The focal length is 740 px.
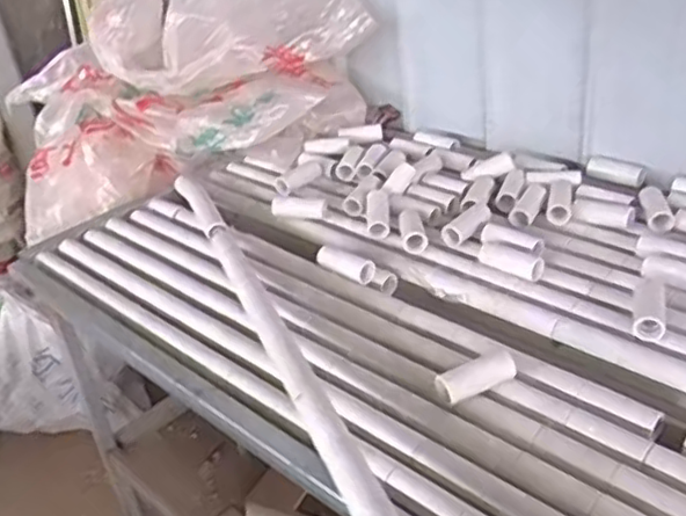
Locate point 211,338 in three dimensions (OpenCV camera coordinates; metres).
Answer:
(-0.206, 0.125, 1.156)

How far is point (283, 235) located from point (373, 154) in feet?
1.07

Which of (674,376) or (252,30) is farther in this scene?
(252,30)

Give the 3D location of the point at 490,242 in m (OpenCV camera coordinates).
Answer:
(0.257, -0.026, 1.284)

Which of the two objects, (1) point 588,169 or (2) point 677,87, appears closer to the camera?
(2) point 677,87

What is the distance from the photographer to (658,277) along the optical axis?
1.15 meters

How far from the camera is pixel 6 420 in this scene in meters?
2.02

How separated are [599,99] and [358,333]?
0.71 metres

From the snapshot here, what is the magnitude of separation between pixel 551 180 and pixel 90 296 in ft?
2.86

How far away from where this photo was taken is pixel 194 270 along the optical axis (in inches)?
52.70

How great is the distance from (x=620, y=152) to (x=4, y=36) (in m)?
1.88

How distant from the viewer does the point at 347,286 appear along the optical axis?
1240 mm

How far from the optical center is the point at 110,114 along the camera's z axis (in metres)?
1.70

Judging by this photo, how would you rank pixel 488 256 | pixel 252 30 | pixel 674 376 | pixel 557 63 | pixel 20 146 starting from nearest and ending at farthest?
pixel 674 376 → pixel 488 256 → pixel 557 63 → pixel 252 30 → pixel 20 146

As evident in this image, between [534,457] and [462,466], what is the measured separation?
8.7cm

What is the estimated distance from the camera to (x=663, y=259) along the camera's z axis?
3.874 feet

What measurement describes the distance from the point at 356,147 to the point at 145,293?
63.1cm

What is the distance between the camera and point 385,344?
1.10 m

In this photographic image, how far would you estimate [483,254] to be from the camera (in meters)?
1.26

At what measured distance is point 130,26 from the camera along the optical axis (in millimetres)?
1743

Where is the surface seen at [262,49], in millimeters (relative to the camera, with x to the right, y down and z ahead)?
(-184, -476, 1694)

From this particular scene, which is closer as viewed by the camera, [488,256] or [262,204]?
[488,256]

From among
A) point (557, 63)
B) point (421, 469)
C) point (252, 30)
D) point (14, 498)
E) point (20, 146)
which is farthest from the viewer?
point (20, 146)
